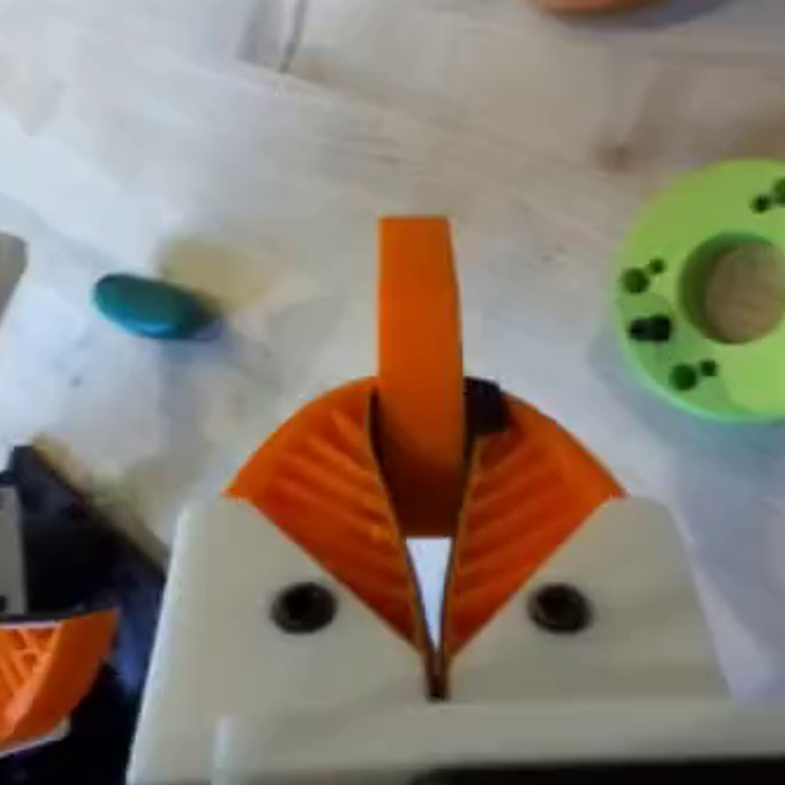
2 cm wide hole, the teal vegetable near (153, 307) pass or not No
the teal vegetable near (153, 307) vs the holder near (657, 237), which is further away teal vegetable
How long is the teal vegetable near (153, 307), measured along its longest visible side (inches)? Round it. 3
